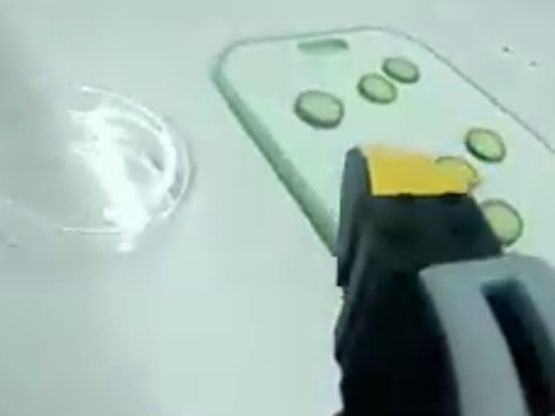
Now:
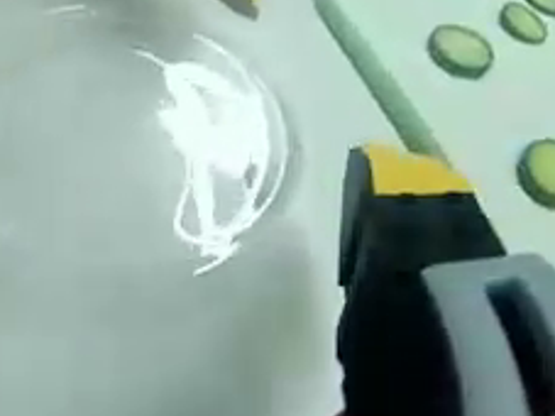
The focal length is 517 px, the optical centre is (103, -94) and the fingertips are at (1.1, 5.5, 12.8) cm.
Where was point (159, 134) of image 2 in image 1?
[84, 166]
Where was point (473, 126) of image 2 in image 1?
[323, 162]
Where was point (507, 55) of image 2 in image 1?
[357, 112]
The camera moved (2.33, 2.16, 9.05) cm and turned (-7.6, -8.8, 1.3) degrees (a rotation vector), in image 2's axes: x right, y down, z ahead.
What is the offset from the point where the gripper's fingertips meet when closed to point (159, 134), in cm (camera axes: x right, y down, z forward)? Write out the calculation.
In image 1: (84, 166)
Lens distortion: too large to triangulate
Depth ≈ 15.2 cm
Right of the camera ≈ 1.8 cm
Down from the camera ≈ 7.2 cm
Offset = (right, down, depth) - fingertips = (1.8, 7.2, 15.2) - (1.1, 5.5, 12.8) = (0.7, 1.7, 2.4) cm
Between the fingers? no
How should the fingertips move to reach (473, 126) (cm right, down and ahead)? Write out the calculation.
In image 1: (323, 162)
Lens distortion: too large to triangulate
Depth ≈ 13.9 cm
Right of the camera ≈ 13.4 cm
Down from the camera ≈ 8.0 cm
Offset = (right, down, depth) - fingertips = (13.4, 8.0, 13.9) - (1.1, 5.5, 12.8) = (12.3, 2.5, 1.1) cm
Between the fingers? no
